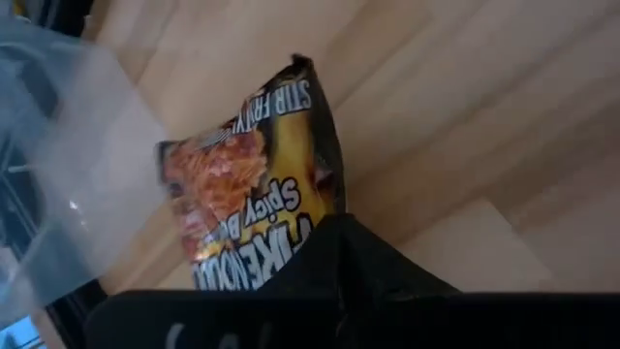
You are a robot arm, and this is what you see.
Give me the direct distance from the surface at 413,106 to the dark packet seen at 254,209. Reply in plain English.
About 7 cm.
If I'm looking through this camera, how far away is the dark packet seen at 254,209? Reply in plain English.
11 cm.
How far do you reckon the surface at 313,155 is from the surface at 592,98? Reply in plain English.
It comes to 9 cm.
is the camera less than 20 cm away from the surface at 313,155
Yes.
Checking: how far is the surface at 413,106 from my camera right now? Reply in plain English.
The camera is 12 cm from the surface at 413,106.
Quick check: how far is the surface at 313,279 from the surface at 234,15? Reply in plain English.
That's roughly 14 cm.
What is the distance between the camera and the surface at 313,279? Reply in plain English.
Somewhere near 6 cm.
